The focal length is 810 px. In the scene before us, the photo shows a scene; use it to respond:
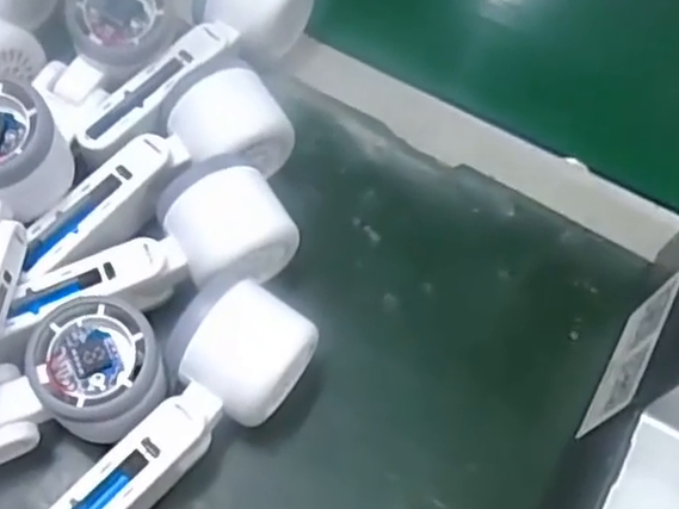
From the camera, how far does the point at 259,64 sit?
0.47m

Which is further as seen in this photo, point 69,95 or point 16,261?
point 69,95

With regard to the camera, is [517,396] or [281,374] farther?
[517,396]

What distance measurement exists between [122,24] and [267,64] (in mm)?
87

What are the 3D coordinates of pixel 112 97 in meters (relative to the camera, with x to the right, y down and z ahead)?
(-0.123, -0.085, 0.431)

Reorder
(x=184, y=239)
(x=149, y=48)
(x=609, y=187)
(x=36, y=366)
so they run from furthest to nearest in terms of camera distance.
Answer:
1. (x=609, y=187)
2. (x=149, y=48)
3. (x=184, y=239)
4. (x=36, y=366)

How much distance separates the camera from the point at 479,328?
16.98 inches

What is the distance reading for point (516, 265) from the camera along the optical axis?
1.464ft

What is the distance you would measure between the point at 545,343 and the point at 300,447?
140mm

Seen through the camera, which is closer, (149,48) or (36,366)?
(36,366)

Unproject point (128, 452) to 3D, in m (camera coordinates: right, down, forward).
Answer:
(-0.091, 0.086, 0.341)

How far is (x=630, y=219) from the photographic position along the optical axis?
1.554 ft

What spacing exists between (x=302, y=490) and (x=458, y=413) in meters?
0.09

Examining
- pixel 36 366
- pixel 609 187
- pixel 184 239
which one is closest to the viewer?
pixel 36 366

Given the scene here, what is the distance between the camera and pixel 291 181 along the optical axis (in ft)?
1.50

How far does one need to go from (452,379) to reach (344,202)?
0.12 meters

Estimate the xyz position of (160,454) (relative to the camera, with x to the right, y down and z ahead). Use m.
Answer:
(-0.077, 0.087, 0.342)

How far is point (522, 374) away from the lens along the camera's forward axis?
421 millimetres

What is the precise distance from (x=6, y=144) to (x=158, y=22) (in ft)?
0.39

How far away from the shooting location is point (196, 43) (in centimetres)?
44.9

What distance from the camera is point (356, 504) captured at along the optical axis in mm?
380

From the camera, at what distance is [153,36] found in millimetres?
437

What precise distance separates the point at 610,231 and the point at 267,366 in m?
0.22
